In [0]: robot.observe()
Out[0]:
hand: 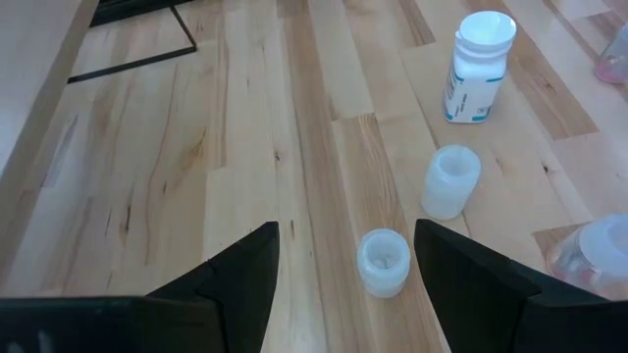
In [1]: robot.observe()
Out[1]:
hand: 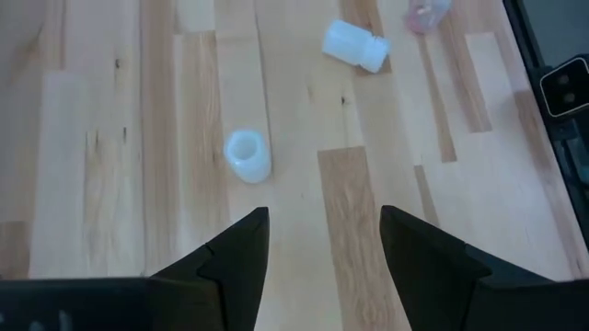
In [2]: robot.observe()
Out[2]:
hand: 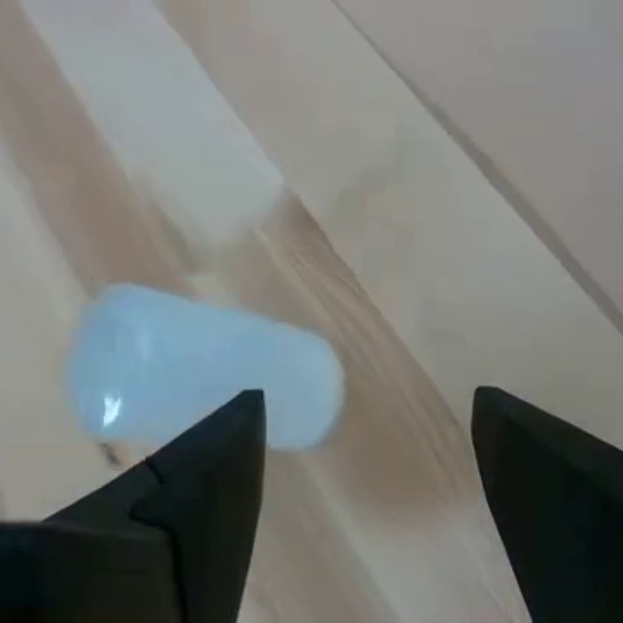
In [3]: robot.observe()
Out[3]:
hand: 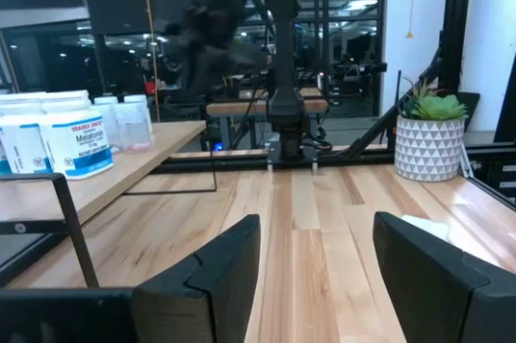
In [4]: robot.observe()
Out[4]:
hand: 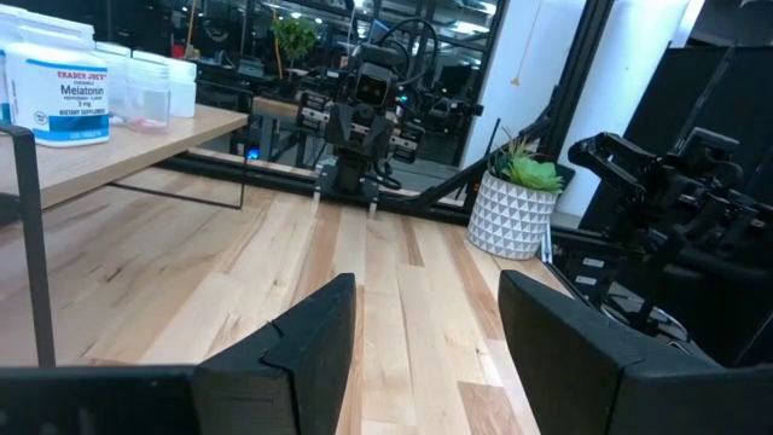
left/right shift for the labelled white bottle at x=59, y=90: 232 mm to the left
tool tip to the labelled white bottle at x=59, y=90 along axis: 176 mm
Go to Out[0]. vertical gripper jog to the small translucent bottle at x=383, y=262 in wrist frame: 55 mm down
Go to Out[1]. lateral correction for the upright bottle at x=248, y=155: Left
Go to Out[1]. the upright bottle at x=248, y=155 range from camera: 228 mm
